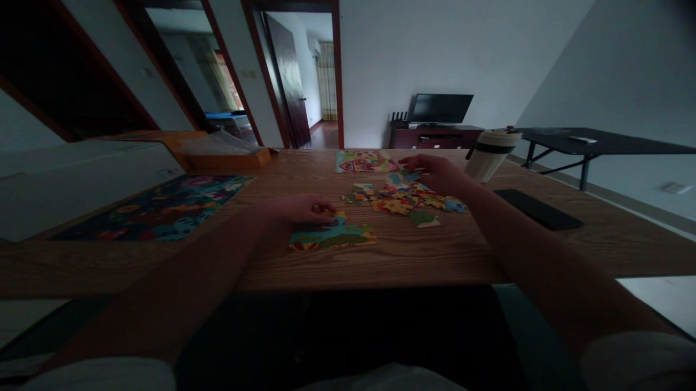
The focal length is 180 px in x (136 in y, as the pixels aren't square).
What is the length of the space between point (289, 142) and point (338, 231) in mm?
2954

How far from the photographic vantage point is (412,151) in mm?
851

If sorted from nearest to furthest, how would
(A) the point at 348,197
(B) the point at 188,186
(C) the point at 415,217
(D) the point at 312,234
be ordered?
1. (D) the point at 312,234
2. (C) the point at 415,217
3. (A) the point at 348,197
4. (B) the point at 188,186

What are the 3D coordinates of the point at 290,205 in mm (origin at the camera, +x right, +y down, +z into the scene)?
(-104, 25, 329)

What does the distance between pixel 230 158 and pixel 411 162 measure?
0.603 meters

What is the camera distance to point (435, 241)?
316mm

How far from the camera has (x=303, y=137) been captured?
320.9 centimetres

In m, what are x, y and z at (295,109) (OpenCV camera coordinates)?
(-0.825, -1.790, 2.770)

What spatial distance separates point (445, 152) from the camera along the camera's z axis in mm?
902

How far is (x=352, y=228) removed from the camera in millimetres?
352

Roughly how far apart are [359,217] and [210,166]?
22.71 inches

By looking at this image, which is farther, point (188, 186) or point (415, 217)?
point (188, 186)

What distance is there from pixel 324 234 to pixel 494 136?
525 millimetres

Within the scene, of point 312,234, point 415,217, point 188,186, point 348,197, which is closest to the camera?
point 312,234

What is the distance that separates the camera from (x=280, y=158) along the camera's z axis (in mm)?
733

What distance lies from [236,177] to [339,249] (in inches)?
18.64

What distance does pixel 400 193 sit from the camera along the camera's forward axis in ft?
1.499

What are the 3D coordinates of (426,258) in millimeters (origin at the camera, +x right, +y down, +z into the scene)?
(132, 139, 290)

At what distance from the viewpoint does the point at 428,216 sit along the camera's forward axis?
38.0 centimetres

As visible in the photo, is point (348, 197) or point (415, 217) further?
point (348, 197)

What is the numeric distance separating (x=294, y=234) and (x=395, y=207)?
0.227 m

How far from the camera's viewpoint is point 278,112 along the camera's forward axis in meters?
2.422

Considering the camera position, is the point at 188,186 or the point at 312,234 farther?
the point at 188,186
